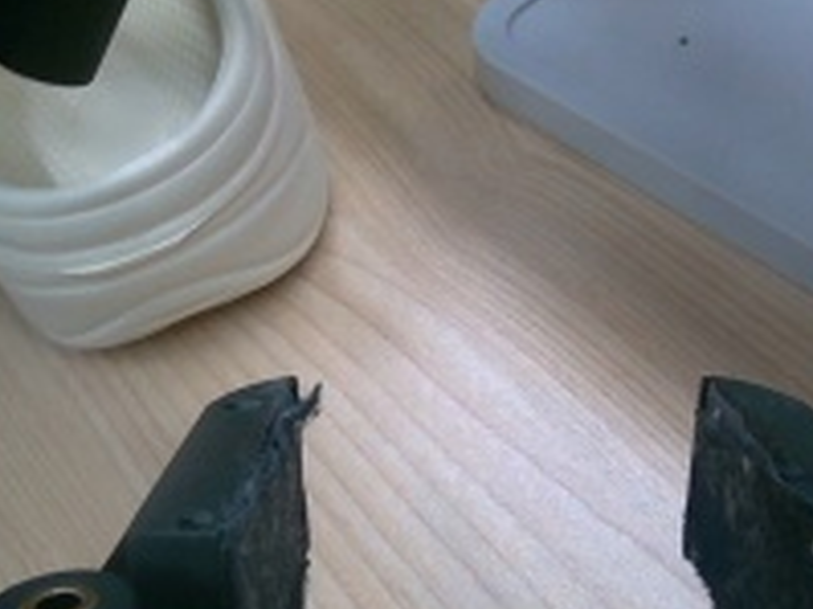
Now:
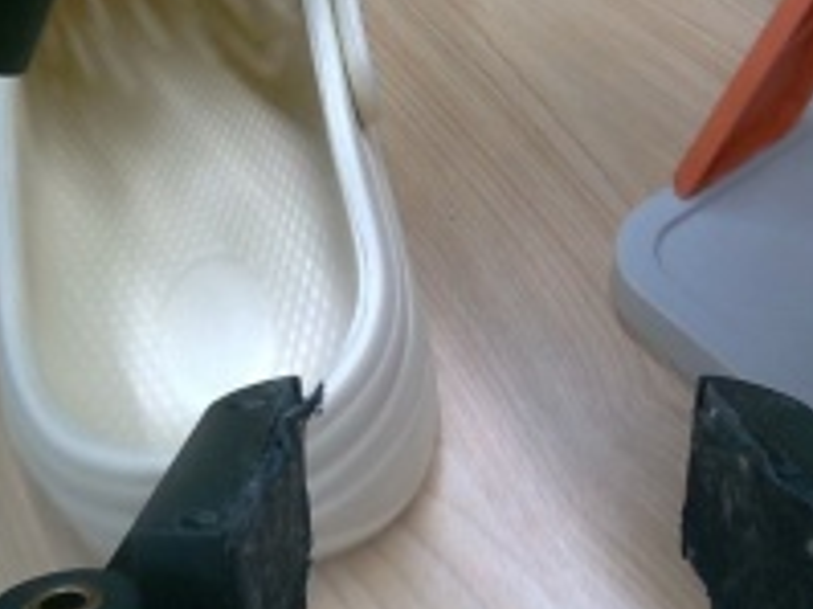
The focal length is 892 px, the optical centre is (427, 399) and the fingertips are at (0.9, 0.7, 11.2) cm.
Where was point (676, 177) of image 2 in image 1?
out of view
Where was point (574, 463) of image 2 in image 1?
[449, 211]
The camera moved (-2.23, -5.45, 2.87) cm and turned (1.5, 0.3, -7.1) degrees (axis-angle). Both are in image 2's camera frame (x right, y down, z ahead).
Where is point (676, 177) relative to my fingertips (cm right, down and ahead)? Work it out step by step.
Match in image 1: out of view, so can't triangulate
Depth ≈ 22.0 cm
Right of the camera = (x − centre x) × depth ÷ focal length = (676 − 427) × 22.0 ÷ 892 = 6.1 cm
Down from the camera = (y − centre y) × depth ÷ focal length = (177 − 399) × 22.0 ÷ 892 = -5.5 cm
From the fingertips = (right, down, depth) − fingertips = (6.1, -5.5, 22.0) − (0.9, 0.7, 11.2) = (5.2, -6.2, 10.8) cm
If I closed now, would that point be between the fingertips? no
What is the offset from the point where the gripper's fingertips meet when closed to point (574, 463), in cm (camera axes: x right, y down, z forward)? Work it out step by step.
Match in image 1: (449, 211)
Lens distortion: small
Without the rotation = (449, 211) rotated by (-1.5, -0.3, 7.1) degrees = (466, 239)
Disparity in y = 239 − 463 = -224 px
Pixels from centre = 239 − 399 = -160 px
Depth = (focal length × move down − pixels from centre × move ahead) ÷ disparity = (892 × (-5.45) − (-160) × 2.87) ÷ (-224) = (-4861.4 − (-459.2)) ÷ (-224) = -4402.2 ÷ (-224) = 19.7 cm
Right of the camera = (x − centre x) × depth ÷ focal length = (574 − 427) × 19.7 ÷ 892 = 3.2 cm
Down from the camera = (y − centre y) × depth ÷ focal length = (463 − 399) × 19.7 ÷ 892 = 1.4 cm
From the fingertips = (right, down, depth) − fingertips = (3.2, 1.4, 19.7) − (0.9, 0.7, 11.2) = (2.3, 0.7, 8.5) cm
If I closed now, would that point be between the fingertips? no
